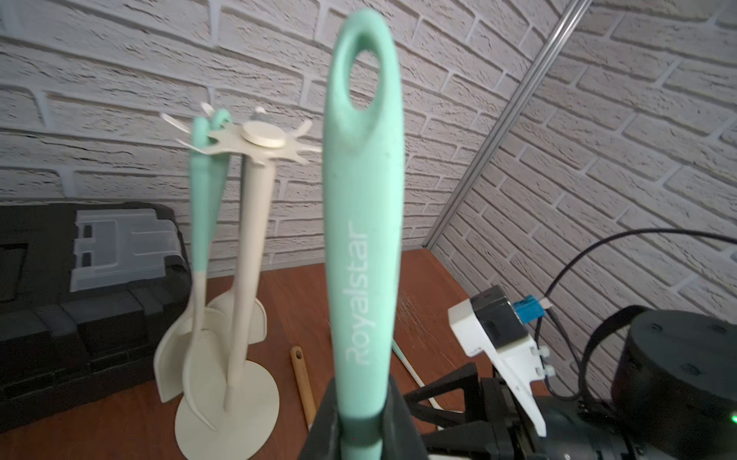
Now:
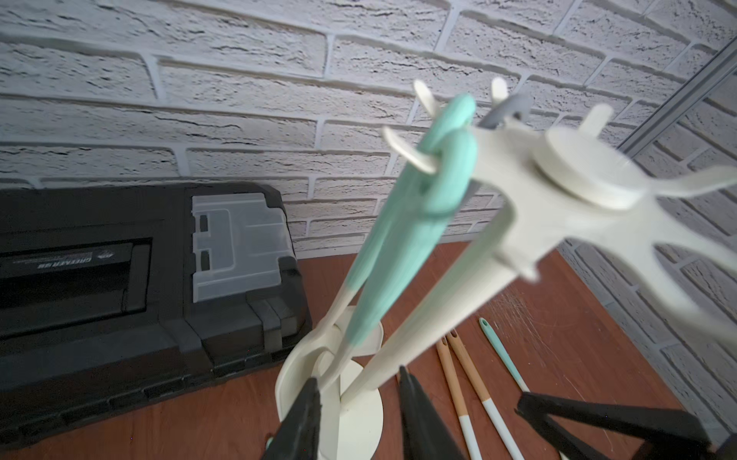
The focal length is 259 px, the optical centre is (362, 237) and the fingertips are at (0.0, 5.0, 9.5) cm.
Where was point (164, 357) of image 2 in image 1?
[33, 341]
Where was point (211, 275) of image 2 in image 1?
[91, 270]
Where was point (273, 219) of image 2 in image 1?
[163, 228]
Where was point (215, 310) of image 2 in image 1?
[93, 297]
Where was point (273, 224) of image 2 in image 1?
[162, 231]
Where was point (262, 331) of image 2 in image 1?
[143, 317]
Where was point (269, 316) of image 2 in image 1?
[151, 302]
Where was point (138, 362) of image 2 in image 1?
[2, 349]
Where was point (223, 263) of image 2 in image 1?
[105, 261]
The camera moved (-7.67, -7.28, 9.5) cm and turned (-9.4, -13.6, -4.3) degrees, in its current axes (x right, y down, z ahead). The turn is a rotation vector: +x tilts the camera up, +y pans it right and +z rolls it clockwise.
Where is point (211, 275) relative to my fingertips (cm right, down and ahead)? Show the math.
Same point in image 1: (91, 270)
Lens distortion: small
Without the rotation = (91, 270) rotated by (9.4, 13.6, 4.3) degrees = (196, 210)
Parallax in y = 210 − 275 = -65 px
Pixels from centre = 210 − 237 = -27 px
Depth = (focal length × move down − pixels from centre × move ahead) ÷ parallax = (259 × (-7.28) − (-27) × 9.5) ÷ (-65) = (-1885.52 − (-256.5)) ÷ (-65) = -1629.02 ÷ (-65) = 25.1 cm
Right of the camera ≈ -14.7 cm
Down from the camera ≈ 3.5 cm
Offset = (right, down, depth) − fingertips = (-14.7, 3.5, 25.1) − (0.0, 5.0, 9.5) = (-14.7, -1.5, 15.6) cm
Between the fingers? no
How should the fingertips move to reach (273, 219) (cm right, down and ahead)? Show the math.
Same point in image 1: (163, 228)
Lens distortion: small
Without the rotation = (163, 228) rotated by (9.4, 13.6, 4.3) degrees = (247, 178)
Parallax in y = 178 − 219 = -41 px
Pixels from centre = 178 − 237 = -59 px
Depth = (focal length × move down − pixels from centre × move ahead) ÷ parallax = (259 × (-7.28) − (-59) × 9.5) ÷ (-41) = (-1885.52 − (-560.5)) ÷ (-41) = -1325.02 ÷ (-41) = 32.3 cm
Right of the camera ≈ -11.2 cm
Down from the camera ≈ -2.1 cm
Offset = (right, down, depth) − fingertips = (-11.2, -2.1, 32.3) − (0.0, 5.0, 9.5) = (-11.2, -7.1, 22.8) cm
Between the fingers? no
